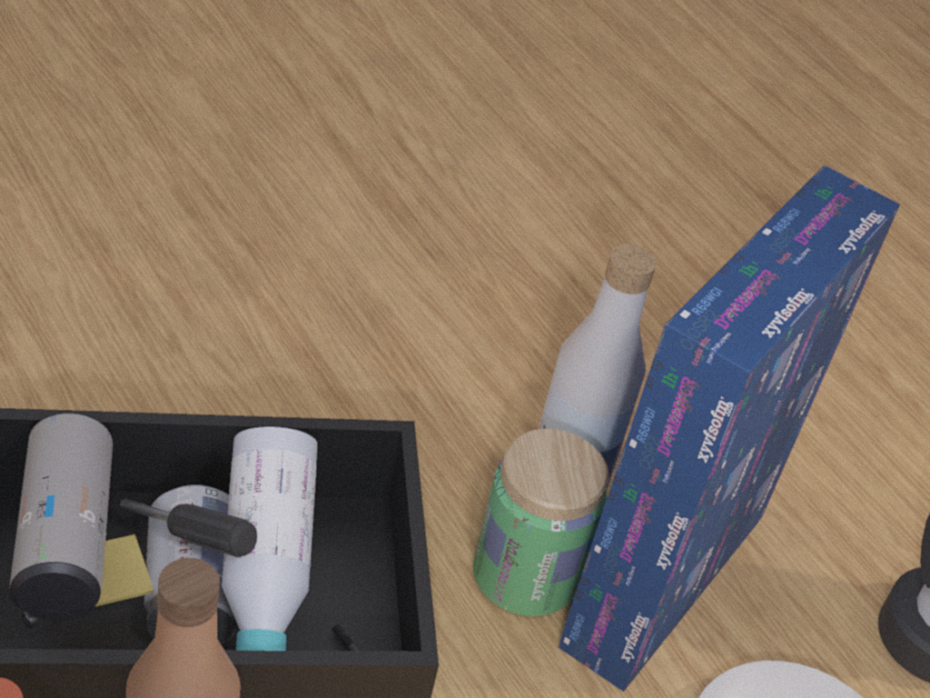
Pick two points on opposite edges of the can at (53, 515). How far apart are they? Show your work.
True span ≈ 5.2 cm
Edges: (19, 512), (105, 521)
Span in the image = √((105 − 19)² + (521 − 512)²) = 86 px
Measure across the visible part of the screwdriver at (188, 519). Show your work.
True span ≈ 2.3 cm
Edges: (183, 540), (193, 505)
Span in the image = √((193 − 183)² + (540 − 505)²) = 36 px
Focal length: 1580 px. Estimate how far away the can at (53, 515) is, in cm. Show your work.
Distance = focal length × true span / span in the image = 1580 × 5.2 / 86 = 95.5 cm
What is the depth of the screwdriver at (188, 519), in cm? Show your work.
Distance = focal length × true span / span in the image = 1580 × 2.3 / 36 = 100.9 cm
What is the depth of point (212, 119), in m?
1.43
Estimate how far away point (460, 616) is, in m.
1.08
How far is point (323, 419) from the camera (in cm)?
108.5
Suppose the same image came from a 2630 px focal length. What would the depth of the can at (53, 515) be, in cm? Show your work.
Distance = focal length × true span / span in the image = 2630 × 5.2 / 86 = 159.0 cm
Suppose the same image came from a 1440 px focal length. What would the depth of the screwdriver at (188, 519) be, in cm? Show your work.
Distance = focal length × true span / span in the image = 1440 × 2.3 / 36 = 92.0 cm
